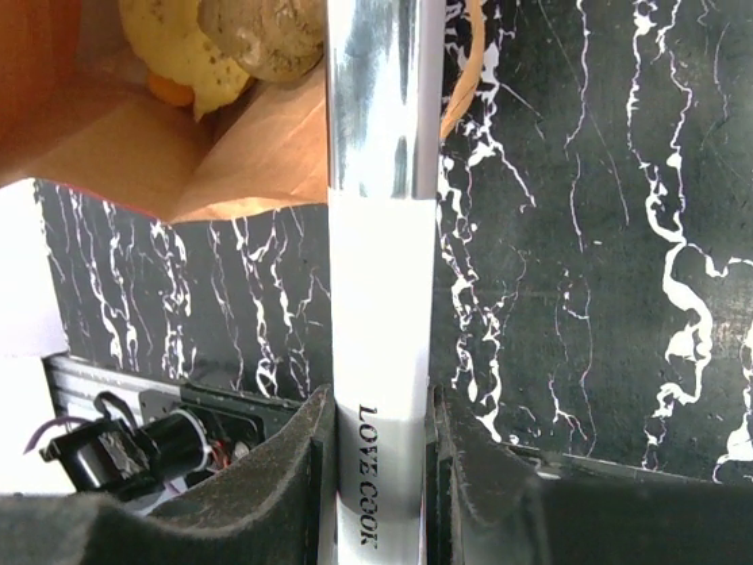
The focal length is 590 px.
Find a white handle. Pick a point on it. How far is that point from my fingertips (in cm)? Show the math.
Where the fingertips would meet: at (385, 398), depth ~ 14.9 cm
White handle: at (381, 337), depth ~ 11.2 cm
Ahead = object depth - fingertip depth = 11.2 - 14.9 = -3.7 cm
Right of the fingertips ~ 0.1 cm
Down from the fingertips ~ -1.6 cm
Straight-line distance = sqrt(ahead**2 + right**2 + down**2) = sqrt((-3.7)**2 + 0.1**2 + (-1.6)**2) = 4.0 cm
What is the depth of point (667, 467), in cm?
33.7
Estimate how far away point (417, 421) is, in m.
0.120
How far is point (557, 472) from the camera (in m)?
0.375
